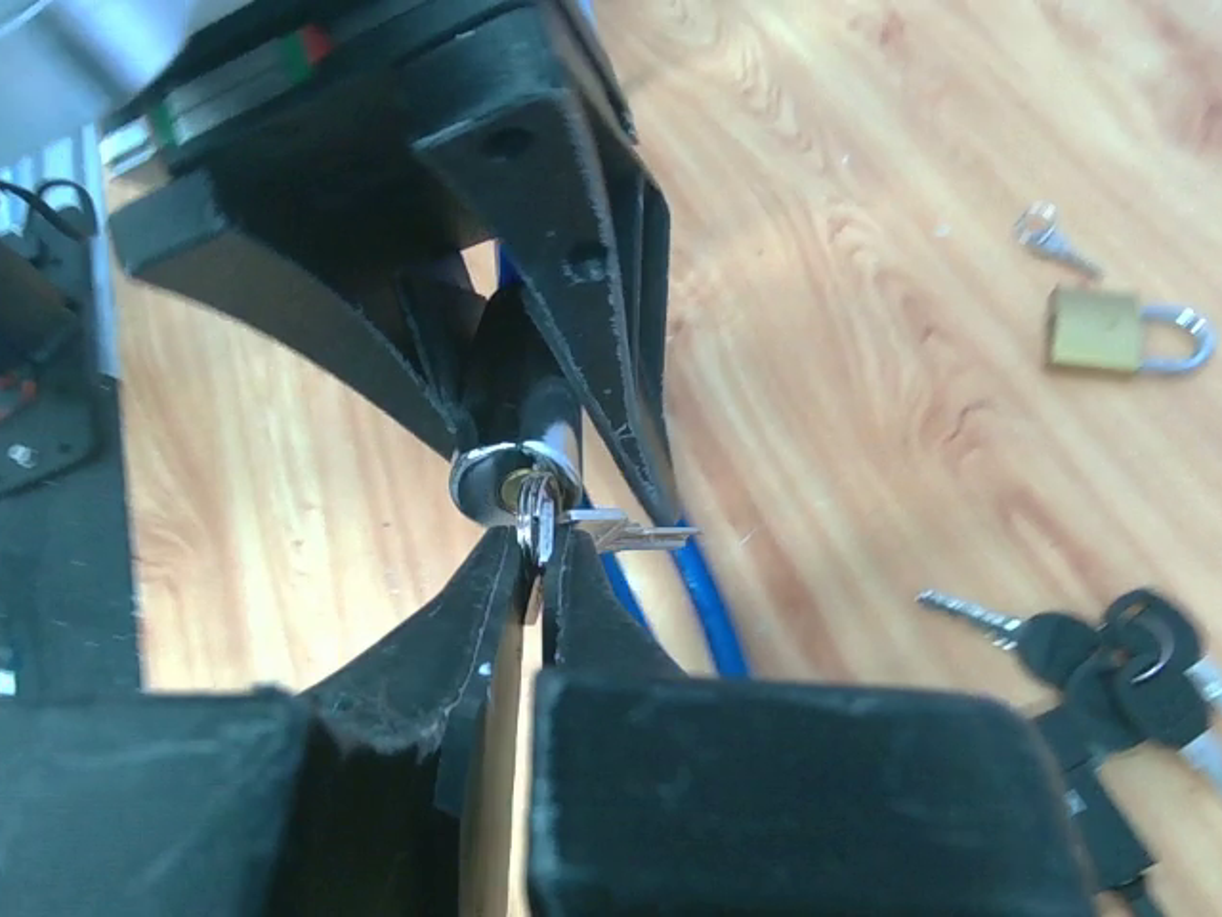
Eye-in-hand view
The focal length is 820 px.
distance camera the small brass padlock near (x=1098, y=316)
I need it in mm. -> Approx. 330 millimetres.
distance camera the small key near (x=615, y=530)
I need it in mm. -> Approx. 166 millimetres.
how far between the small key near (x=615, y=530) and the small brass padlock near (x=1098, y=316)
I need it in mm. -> Approx. 275 millimetres.
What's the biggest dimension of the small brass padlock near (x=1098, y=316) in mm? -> Approx. 63 millimetres.
